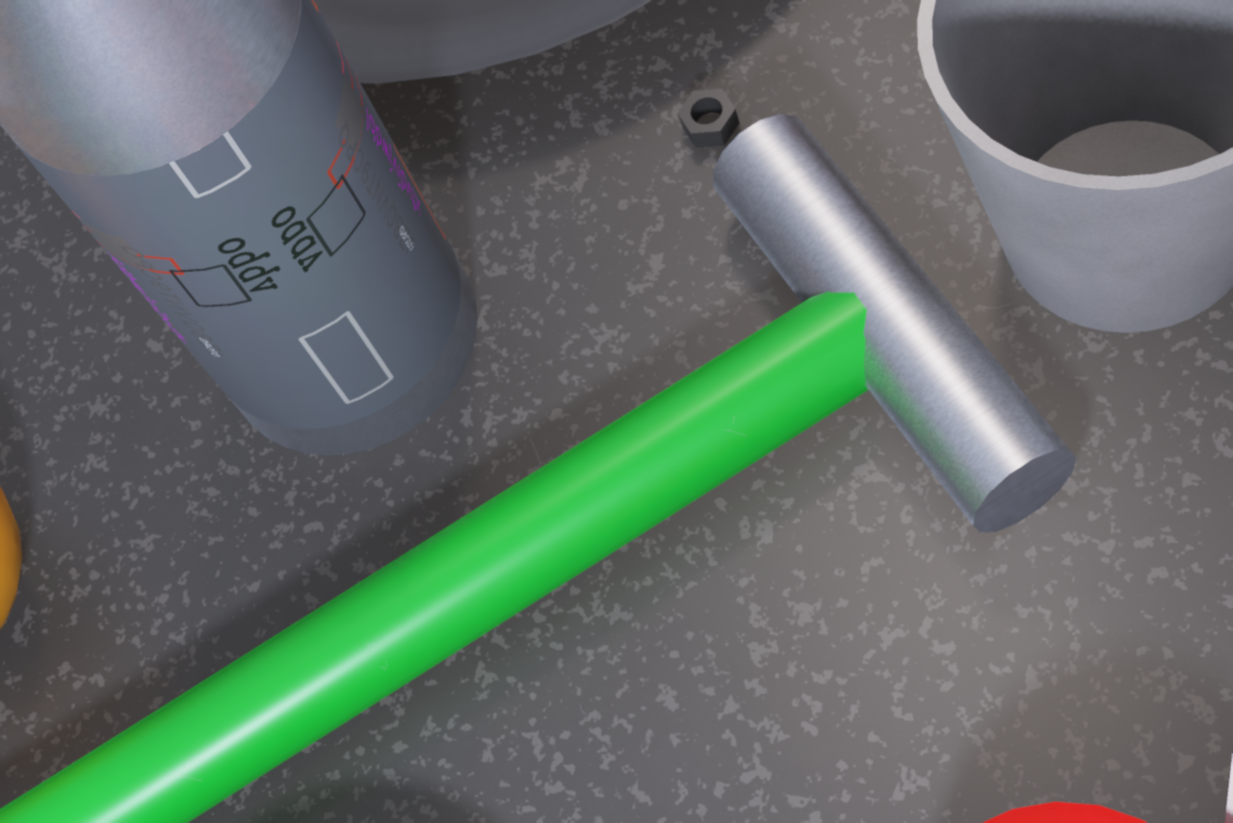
For this image, determine the depth of the nut near (705, 106). No need to be exact. Reply in plain English. -> Measured from the camera, the nut near (705, 106) is 535 mm away.
How much is the distance from the hammer near (612, 491) to the nut near (705, 106)? No need to be exact. Reply in plain English. -> The hammer near (612, 491) and the nut near (705, 106) are 118 mm apart.
What depth would a depth sensor at the camera report for the hammer near (612, 491)? No need to be exact. Reply in plain English. -> From the viewpoint of this photo, the hammer near (612, 491) is 469 mm away.
What's the z-distance of the point at (979, 292) from the camera? No need to be exact. Reply in plain English. -> In camera coordinates, the point at (979, 292) has a depth of 498 mm.
Does the point at (254, 252) or the point at (517, 379) sit farther from the camera? Reply in plain English. -> Comparing how far the point at (254, 252) and the point at (517, 379) are from the camera, the farther is the point at (517, 379).
